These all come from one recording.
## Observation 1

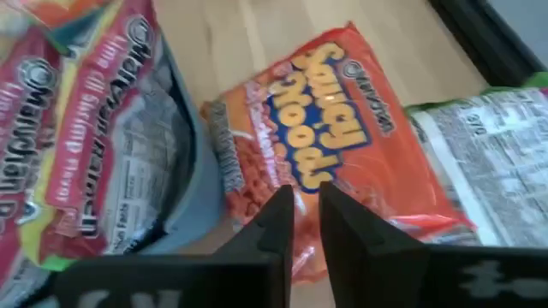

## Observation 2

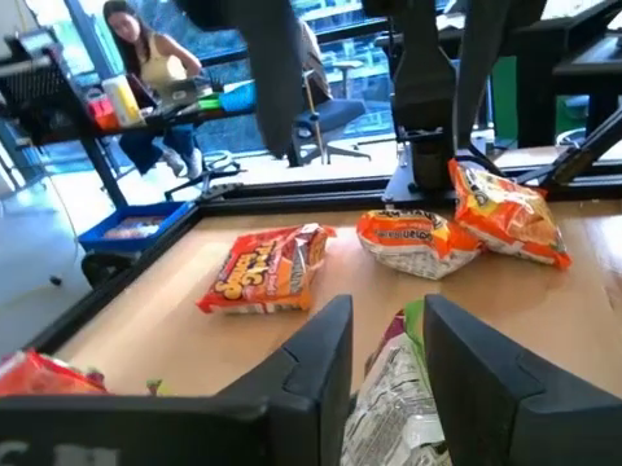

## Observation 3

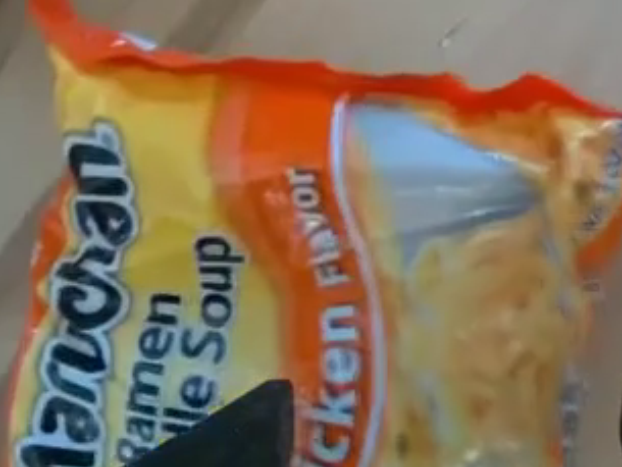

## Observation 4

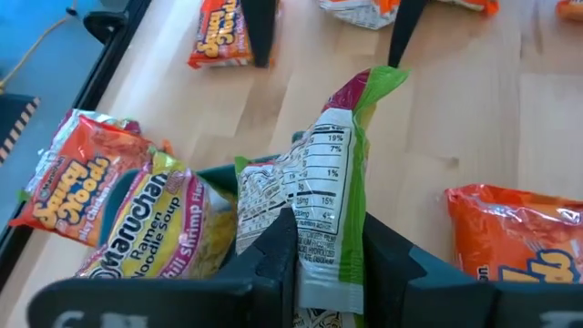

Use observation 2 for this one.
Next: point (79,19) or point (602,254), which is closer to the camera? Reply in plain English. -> Point (602,254) is closer.
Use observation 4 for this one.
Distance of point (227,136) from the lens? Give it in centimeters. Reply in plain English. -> 35.6 centimeters or so.
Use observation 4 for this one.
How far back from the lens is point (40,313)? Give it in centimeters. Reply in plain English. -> Roughly 3.6 centimeters.
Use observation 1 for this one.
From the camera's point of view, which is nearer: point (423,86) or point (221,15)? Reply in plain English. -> Point (423,86) is nearer the lens.
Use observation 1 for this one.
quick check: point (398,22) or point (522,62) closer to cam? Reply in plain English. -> Point (522,62) is nearer.
